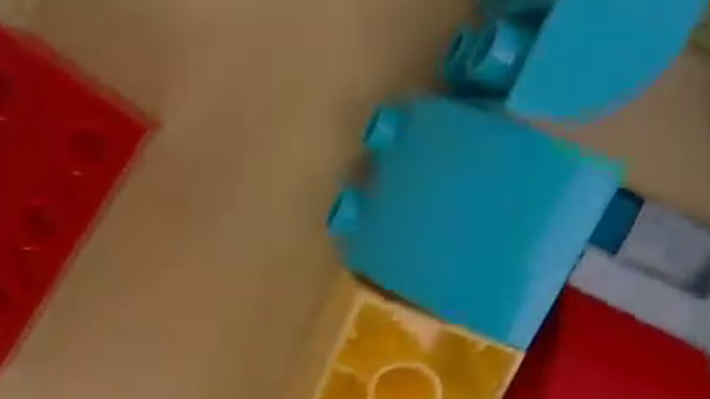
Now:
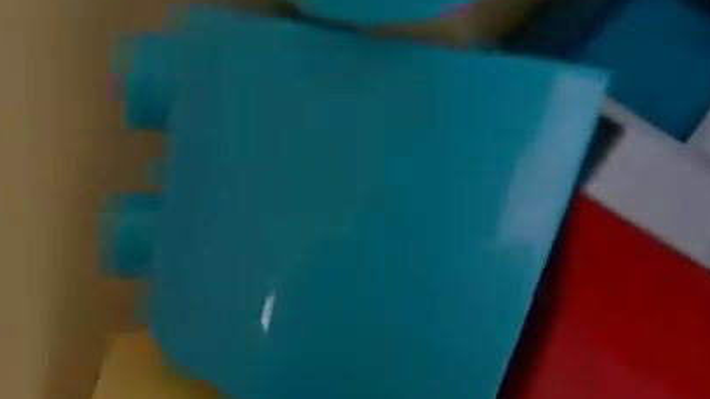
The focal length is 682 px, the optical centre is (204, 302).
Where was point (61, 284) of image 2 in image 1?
[274, 245]
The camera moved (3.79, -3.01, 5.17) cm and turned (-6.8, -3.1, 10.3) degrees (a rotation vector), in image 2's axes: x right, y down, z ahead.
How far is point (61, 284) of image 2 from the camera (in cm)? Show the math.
In image 1: (274, 245)
Lens distortion: small
Without the rotation = (274, 245) rotated by (6.8, 3.1, -10.3) degrees = (294, 147)
Disparity in x = 294 - 61 = 233 px
Pixels from centre = 294 - 204 = 90 px
Depth = (focal length · move right - pixels from centre · move ahead) / disparity = (682 · 3.79 - 90 · 5.17) / 233 = (2584.78 - 465.3) / 233 = 2119.48 / 233 = 9.1 cm
